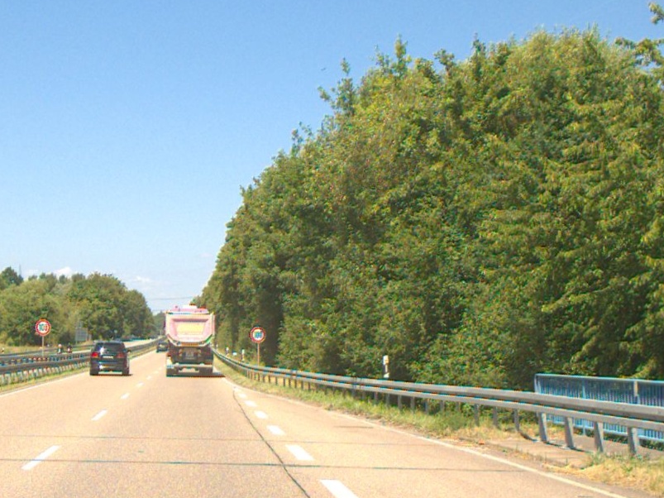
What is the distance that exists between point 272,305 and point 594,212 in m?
39.5

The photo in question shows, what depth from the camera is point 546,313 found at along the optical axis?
90.7ft

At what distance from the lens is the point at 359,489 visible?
1537 centimetres

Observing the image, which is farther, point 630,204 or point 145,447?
point 630,204

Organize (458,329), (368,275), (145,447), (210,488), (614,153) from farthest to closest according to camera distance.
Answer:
(368,275), (458,329), (614,153), (145,447), (210,488)

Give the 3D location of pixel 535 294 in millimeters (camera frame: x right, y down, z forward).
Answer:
(4365, 957, 29550)

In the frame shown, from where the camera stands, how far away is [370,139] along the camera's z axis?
4055 centimetres

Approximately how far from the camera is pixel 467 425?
26020mm

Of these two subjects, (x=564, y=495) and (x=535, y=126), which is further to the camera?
(x=535, y=126)

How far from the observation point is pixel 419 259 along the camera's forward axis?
111 feet

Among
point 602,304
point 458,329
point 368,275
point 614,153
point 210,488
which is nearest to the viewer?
point 210,488

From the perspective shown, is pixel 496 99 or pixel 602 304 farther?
pixel 496 99

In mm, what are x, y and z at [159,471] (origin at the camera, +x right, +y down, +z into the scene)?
(-2214, 2727, 16975)

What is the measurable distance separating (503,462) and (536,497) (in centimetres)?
487

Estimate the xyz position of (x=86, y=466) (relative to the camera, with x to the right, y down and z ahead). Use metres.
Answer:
(-3.26, 2.75, 17.48)

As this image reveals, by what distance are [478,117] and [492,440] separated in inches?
642

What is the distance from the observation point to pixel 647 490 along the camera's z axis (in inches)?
643

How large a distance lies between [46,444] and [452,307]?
16350 mm

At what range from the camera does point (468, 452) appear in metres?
21.8

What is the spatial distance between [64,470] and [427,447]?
8.06m

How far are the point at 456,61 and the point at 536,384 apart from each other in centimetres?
1856

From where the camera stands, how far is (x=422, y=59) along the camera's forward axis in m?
39.9

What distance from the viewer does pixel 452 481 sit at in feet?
55.2
